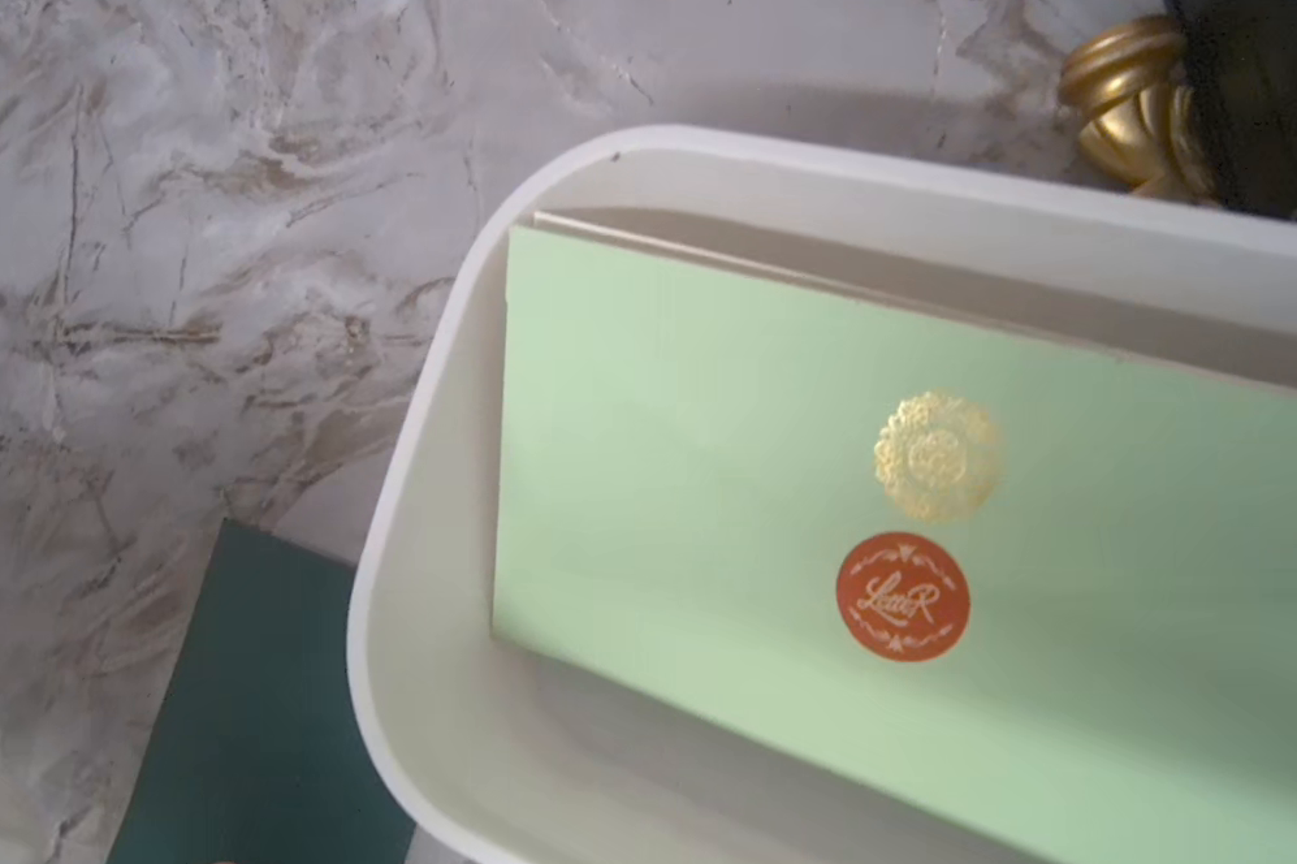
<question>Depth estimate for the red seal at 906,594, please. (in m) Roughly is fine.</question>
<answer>0.20</answer>
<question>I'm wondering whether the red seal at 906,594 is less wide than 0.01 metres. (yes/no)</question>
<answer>No.</answer>
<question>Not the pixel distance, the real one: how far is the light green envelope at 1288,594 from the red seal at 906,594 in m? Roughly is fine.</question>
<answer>0.07</answer>
